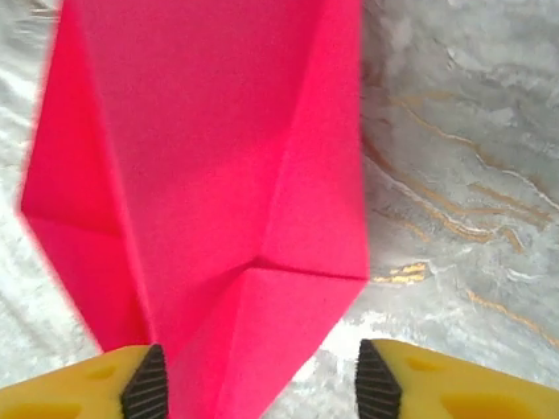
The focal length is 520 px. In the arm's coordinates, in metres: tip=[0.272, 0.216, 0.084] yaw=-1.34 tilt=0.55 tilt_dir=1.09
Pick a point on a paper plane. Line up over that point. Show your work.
Paper plane: at (193, 209)
Where the gripper would land: (352, 271)
Gap right in the picture: about -0.044 m
Gap up in the picture: about 0.019 m
Picture right, in the arm's axes = (cos(yaw), sin(yaw)) = (cos(-1.34), sin(-1.34)) = (0.229, -0.973)
Picture up, in the arm's axes = (-sin(yaw), cos(yaw)) = (0.973, 0.229)
Move = gap right * picture right + gap up * picture up = -0.044 * (0.229, -0.973) + 0.019 * (0.973, 0.229) = (0.008, 0.047) m
Target = tip + move = (0.272, 0.216) + (0.008, 0.047) = (0.280, 0.263) m
Length of the move = sqrt(0.008^2 + 0.047^2) = 0.048 m
Already lined up (within 0.02 m)? 0.048 >= 0.02, so no
